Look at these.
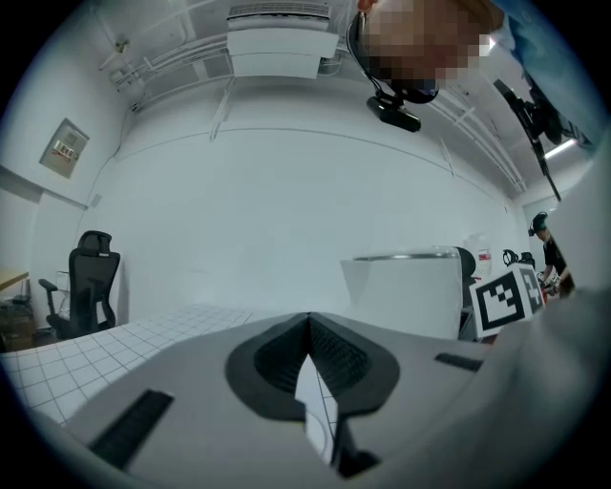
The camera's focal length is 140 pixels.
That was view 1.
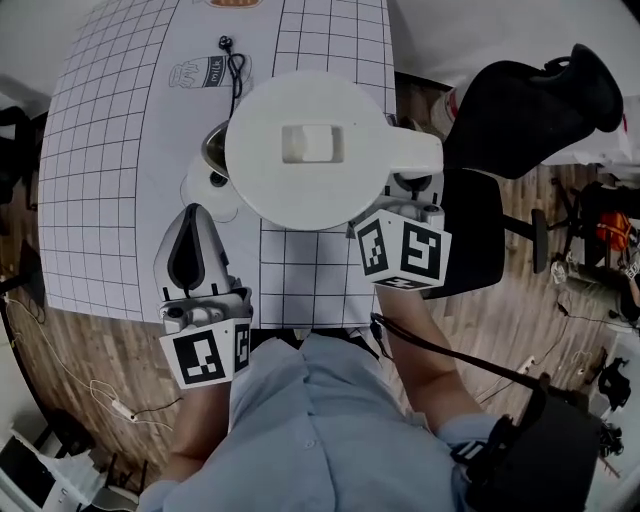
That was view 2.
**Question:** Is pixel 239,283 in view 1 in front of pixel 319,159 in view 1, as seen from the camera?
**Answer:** Yes

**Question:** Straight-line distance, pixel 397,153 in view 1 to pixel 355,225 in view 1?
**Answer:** Approximately 87.0 cm

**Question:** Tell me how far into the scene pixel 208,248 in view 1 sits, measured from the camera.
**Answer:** Approximately 78.7 cm

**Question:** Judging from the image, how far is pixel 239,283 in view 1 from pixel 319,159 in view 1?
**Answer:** Approximately 97.8 cm

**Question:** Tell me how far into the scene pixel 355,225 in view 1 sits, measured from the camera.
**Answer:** Approximately 91.3 cm

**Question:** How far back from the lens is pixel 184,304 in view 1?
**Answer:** Approximately 71.7 cm

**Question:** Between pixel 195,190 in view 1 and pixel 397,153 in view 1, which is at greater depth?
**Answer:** Pixel 397,153 in view 1

